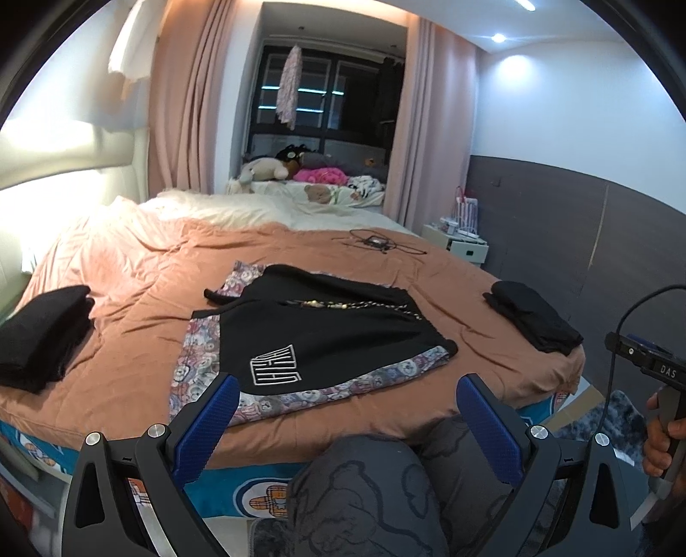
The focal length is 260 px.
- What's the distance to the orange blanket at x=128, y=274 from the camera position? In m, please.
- approximately 0.601 m
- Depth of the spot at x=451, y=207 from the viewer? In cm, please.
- approximately 194.1 cm
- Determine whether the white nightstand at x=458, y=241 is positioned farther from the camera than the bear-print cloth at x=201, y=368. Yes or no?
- yes
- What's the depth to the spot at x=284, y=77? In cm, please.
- approximately 153.7 cm
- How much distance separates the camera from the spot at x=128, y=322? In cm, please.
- approximately 42.8 cm
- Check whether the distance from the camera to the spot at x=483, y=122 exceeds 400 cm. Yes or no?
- no
